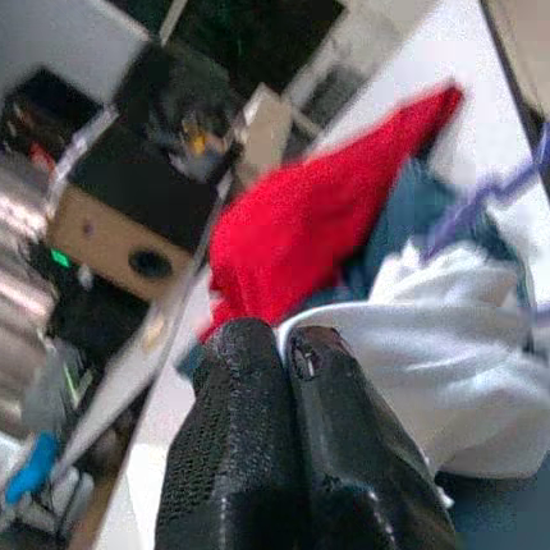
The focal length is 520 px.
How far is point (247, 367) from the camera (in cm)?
7.5
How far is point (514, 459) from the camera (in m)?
0.214
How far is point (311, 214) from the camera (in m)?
0.440
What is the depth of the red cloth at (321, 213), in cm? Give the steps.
True size ~ 26.4 cm
Edges: (215, 290), (448, 121)
Size in pixels = sqrt((448 - 215)**2 + (290 - 121)**2) = 288 px
Depth = focal length * true size / size in pixels = 520 * 26.4 / 288 = 47.7 cm
